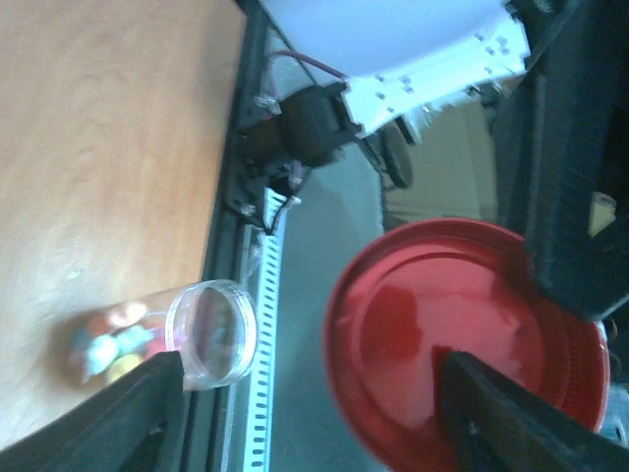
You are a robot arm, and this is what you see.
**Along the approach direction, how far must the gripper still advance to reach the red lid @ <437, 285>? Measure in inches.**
0.7 inches.

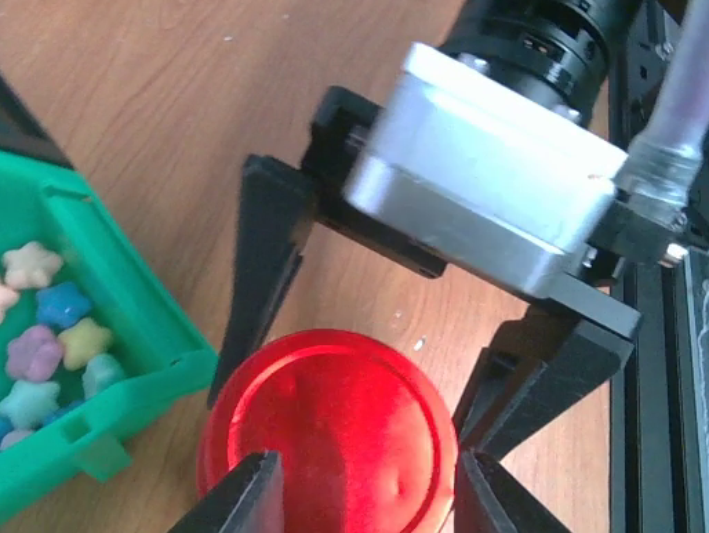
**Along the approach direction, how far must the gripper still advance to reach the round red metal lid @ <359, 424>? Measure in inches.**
1.6 inches.

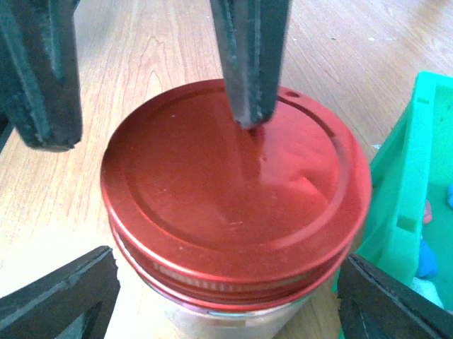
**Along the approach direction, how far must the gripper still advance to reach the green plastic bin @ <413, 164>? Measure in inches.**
1.7 inches.

